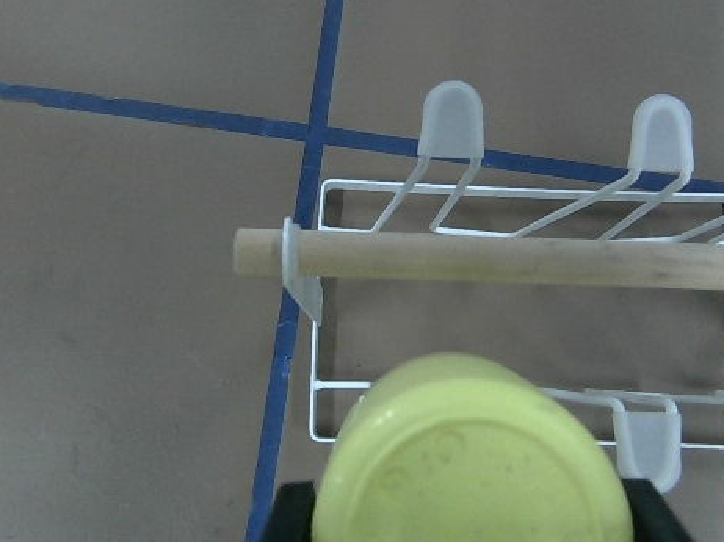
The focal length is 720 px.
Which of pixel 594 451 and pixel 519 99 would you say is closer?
pixel 594 451

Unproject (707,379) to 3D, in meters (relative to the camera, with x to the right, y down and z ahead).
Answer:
(0.181, 0.057, 0.369)

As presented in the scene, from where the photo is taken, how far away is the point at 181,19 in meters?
0.40

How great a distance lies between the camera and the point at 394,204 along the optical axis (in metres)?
0.30

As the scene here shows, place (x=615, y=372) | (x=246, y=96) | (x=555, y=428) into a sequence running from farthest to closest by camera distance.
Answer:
(x=246, y=96), (x=615, y=372), (x=555, y=428)

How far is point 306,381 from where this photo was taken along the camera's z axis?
14.65 inches

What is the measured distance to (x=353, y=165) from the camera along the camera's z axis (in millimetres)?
389

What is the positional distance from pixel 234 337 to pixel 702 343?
0.801ft

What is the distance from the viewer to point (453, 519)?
134 mm

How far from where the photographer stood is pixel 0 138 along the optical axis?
0.39m

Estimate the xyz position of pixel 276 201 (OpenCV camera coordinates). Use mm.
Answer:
(-45, -37, 387)

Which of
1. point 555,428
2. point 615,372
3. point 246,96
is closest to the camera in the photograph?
point 555,428

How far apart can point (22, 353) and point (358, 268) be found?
9.56 inches

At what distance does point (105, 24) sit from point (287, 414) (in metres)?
0.23

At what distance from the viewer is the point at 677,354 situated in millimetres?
371

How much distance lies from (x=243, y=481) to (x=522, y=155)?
0.730 ft

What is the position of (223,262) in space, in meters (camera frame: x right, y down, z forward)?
(-0.072, -0.005, 0.382)

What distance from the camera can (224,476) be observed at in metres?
0.37

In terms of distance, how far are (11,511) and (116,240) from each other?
140 mm

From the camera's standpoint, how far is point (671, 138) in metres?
0.22

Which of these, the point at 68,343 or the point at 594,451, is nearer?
the point at 594,451

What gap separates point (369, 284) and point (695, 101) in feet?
0.69

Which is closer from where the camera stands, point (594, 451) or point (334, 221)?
point (594, 451)
